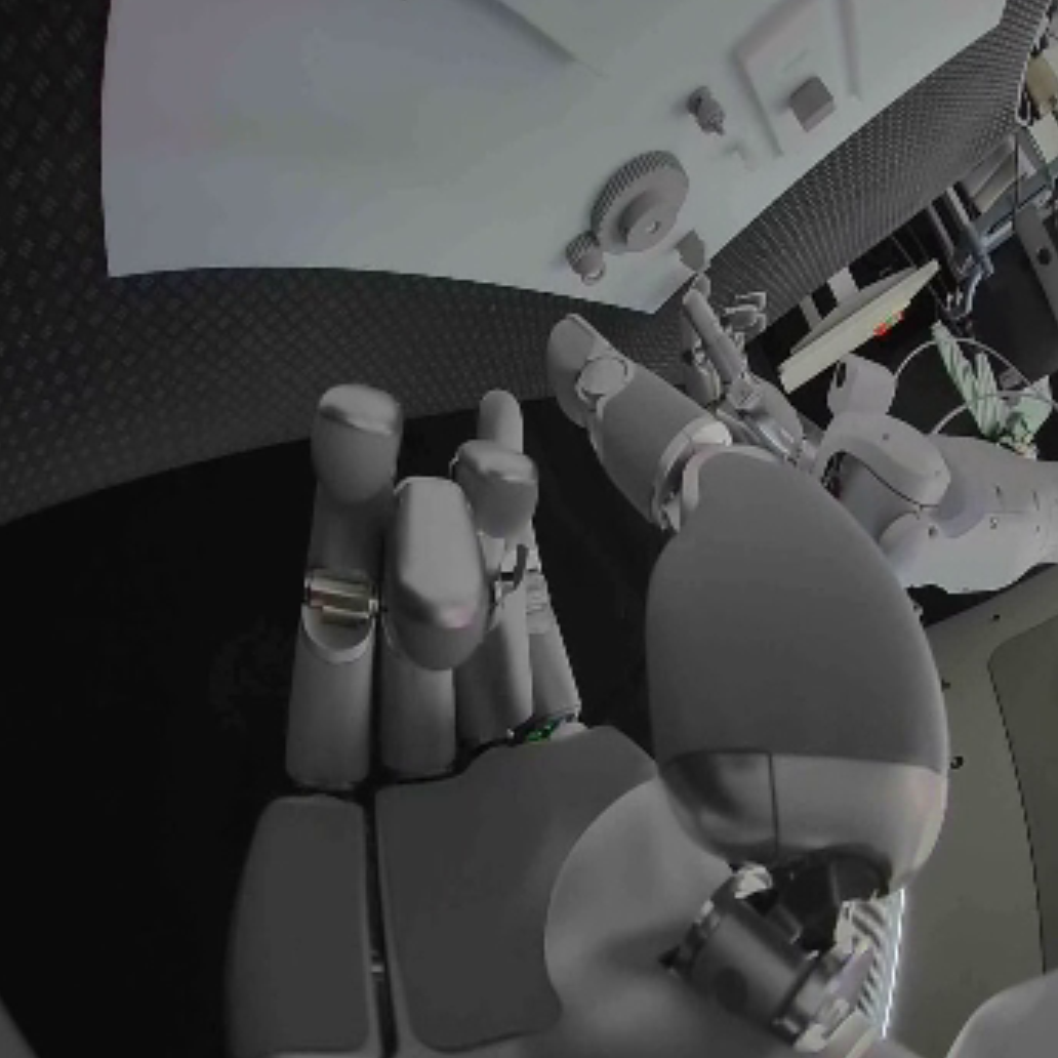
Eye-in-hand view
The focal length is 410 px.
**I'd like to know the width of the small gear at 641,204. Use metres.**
I'd put it at 0.058 m.

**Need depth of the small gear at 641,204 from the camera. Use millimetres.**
Its depth is about 200 mm.

